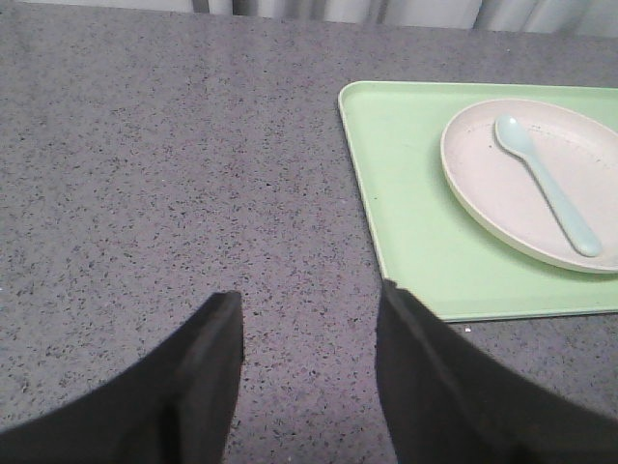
Question: Pixel <276, 367> to pixel <463, 16>, how far, in metres? Round it. Just the number.
Answer: 0.51

Question: Which has the lower depth value, pixel <310, 159> or pixel <590, 46>?
Answer: pixel <310, 159>

Question: I'd like the distance from the camera to pixel <276, 367>. (Unit: metres) Round it. Just the number.
Answer: 0.29

